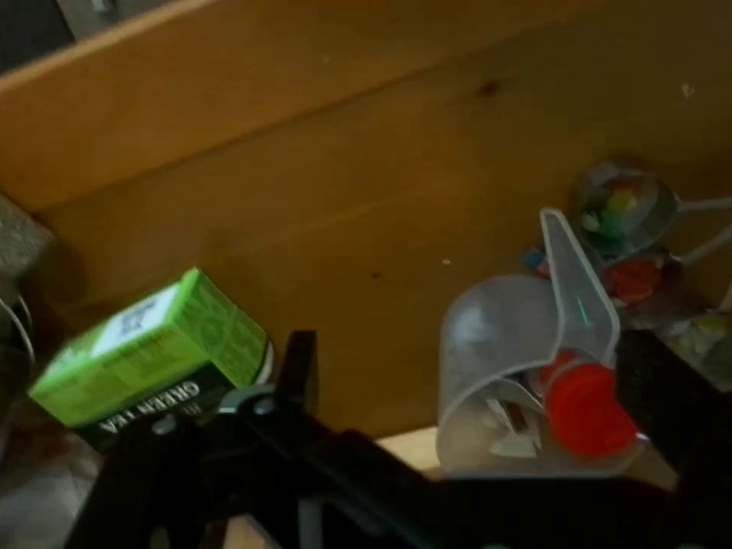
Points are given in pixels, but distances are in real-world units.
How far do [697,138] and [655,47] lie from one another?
2.81 inches

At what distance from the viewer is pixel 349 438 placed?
0.316 ft

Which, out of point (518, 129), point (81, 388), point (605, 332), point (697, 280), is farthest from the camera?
point (697, 280)

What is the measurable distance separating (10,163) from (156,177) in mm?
98

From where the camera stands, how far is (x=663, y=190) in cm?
37.6

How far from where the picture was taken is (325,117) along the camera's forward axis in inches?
14.48

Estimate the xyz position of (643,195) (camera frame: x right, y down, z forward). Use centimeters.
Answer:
(19.0, -5.4, 38.3)

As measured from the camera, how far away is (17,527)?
39.4 centimetres

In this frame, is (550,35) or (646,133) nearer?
(550,35)

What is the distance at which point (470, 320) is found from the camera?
0.404 m

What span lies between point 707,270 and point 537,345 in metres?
0.178

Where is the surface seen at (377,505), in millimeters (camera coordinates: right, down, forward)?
(2, 33, 80)

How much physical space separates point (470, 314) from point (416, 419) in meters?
0.151

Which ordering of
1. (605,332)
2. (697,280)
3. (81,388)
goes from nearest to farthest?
(605,332)
(81,388)
(697,280)

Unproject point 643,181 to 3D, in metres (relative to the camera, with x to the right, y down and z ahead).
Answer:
(0.187, -0.062, 0.377)

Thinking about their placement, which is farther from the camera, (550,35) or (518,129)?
(518,129)

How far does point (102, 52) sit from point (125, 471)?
0.326 m

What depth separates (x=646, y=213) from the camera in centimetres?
38.9

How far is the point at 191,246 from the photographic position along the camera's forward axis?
41.9cm

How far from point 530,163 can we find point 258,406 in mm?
320

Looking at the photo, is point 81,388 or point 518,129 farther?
point 81,388

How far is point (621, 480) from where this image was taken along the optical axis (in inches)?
3.68

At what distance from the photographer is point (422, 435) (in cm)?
52.0
